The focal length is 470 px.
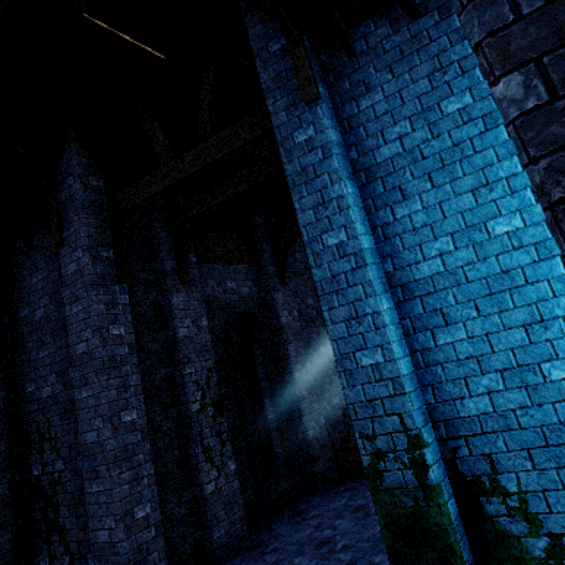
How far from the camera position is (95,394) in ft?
27.4

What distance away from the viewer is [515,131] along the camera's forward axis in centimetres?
184

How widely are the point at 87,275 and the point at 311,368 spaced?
283 inches

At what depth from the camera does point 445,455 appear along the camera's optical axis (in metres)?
5.44

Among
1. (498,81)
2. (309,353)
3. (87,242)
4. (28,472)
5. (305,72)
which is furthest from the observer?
(309,353)

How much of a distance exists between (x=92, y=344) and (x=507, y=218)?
6.90m

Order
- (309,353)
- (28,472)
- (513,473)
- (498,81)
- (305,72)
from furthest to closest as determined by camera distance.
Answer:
(309,353) > (28,472) > (305,72) > (513,473) > (498,81)

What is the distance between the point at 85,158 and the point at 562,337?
28.2ft

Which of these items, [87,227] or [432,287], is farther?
[87,227]

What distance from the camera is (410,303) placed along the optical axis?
5.62 meters

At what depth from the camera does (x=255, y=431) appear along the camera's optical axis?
1223 cm

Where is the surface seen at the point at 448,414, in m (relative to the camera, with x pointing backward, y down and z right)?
(-5.41, 1.42, 1.85)

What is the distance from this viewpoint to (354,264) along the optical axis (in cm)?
570

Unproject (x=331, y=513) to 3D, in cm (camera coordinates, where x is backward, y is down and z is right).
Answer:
(-1048, 468, 104)

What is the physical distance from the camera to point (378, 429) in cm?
556

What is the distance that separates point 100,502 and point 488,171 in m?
7.73

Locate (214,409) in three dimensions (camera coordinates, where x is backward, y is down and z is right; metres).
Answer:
(-10.25, 2.55, -1.40)

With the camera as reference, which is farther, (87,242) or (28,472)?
(28,472)

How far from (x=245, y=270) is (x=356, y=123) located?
24.6 feet

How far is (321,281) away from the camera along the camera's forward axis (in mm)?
5952

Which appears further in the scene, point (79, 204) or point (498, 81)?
point (79, 204)

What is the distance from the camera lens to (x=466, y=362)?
5.29m

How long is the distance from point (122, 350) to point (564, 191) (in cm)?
821
